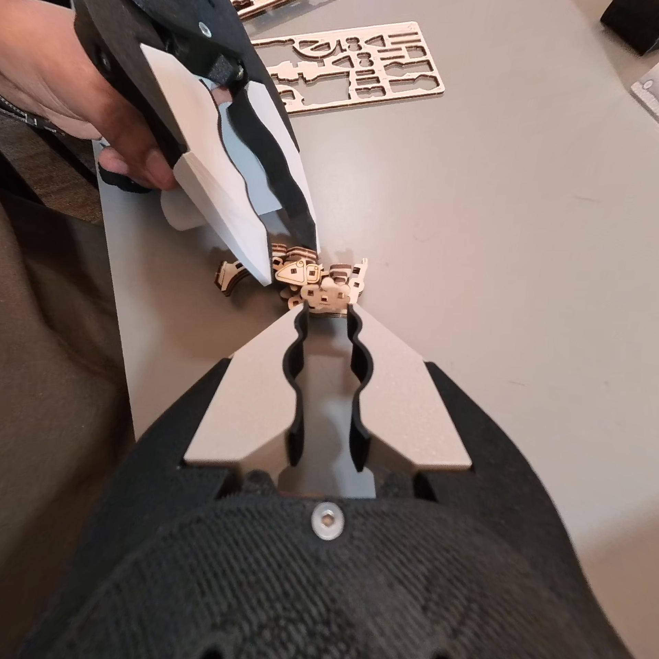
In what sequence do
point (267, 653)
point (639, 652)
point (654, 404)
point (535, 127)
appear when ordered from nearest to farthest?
point (267, 653) → point (639, 652) → point (654, 404) → point (535, 127)

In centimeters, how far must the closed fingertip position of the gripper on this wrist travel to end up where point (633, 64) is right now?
35.5

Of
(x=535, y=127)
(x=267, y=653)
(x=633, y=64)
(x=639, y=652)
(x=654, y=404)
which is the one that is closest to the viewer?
(x=267, y=653)

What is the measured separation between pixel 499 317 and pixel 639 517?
0.123 metres

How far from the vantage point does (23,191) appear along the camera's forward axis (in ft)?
0.986

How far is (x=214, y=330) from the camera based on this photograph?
175 millimetres

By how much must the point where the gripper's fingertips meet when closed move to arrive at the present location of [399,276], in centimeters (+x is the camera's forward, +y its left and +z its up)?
(3.3, -4.7, 2.1)

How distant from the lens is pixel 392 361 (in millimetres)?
93

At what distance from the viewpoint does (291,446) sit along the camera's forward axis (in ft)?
0.236

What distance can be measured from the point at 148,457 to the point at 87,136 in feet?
0.690

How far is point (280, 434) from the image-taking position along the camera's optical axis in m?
0.069

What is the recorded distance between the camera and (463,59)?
0.801 ft

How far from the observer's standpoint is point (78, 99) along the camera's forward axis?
125 mm

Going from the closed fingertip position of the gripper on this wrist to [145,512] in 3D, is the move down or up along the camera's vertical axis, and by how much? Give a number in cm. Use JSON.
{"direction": "down", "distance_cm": 5.0}

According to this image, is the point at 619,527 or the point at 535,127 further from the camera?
the point at 535,127

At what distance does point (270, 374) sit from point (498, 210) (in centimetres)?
20.7

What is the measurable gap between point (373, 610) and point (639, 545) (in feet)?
0.644

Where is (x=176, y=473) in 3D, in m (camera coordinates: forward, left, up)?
(0.061, 0.034, -0.032)

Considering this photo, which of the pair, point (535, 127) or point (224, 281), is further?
point (535, 127)

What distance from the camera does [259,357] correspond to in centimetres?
9.4

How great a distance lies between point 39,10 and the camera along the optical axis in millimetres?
126

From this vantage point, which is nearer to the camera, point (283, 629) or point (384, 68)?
point (283, 629)

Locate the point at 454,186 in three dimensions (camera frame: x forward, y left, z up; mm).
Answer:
(206, -93, 106)

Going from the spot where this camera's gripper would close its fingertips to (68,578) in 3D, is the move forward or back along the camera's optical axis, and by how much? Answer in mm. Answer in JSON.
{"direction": "back", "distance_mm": 107}

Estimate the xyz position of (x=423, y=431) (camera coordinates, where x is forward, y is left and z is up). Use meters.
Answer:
(0.070, -0.024, -0.026)

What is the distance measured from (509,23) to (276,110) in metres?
0.270

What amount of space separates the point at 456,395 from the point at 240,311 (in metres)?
0.139
